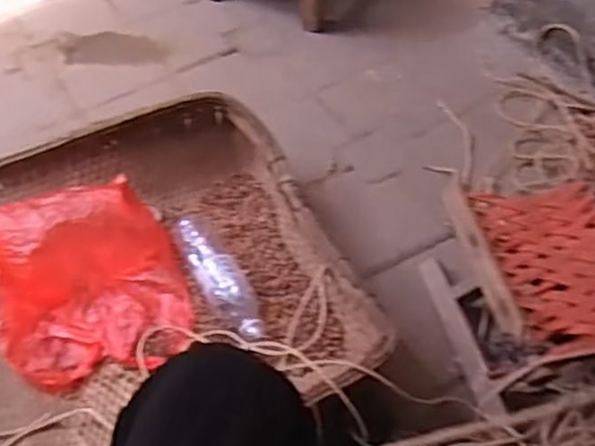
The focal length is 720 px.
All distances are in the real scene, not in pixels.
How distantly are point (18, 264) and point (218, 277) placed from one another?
288 mm

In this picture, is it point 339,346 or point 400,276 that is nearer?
point 339,346

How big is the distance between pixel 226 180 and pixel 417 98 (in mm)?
415

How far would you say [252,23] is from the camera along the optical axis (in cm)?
159.9

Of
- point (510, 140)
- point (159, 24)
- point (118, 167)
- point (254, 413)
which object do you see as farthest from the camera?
point (159, 24)

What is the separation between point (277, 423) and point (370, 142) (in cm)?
89.9

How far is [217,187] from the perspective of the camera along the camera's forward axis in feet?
3.962

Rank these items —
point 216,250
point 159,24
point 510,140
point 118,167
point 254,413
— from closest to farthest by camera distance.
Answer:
point 254,413, point 216,250, point 118,167, point 510,140, point 159,24

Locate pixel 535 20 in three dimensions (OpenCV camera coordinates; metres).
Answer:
(0.469, -0.403, 1.454)

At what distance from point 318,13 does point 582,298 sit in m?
0.865

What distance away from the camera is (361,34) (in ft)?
4.975

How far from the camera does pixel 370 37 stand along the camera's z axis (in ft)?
4.899

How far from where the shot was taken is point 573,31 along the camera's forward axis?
139.8 cm

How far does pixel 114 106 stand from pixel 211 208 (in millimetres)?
368

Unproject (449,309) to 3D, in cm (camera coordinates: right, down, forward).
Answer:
(21.3, 12.1, 104.5)

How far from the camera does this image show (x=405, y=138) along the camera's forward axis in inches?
51.75

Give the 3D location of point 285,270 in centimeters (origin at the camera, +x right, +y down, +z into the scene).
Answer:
(-1.9, 7.2, 108.7)

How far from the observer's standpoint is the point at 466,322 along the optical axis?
3.385 ft

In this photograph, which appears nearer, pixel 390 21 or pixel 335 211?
pixel 335 211

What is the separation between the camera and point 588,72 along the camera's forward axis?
4.604ft

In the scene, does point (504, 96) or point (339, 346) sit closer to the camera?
point (339, 346)

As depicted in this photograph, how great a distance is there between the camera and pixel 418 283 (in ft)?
3.566

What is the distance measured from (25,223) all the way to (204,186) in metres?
0.313
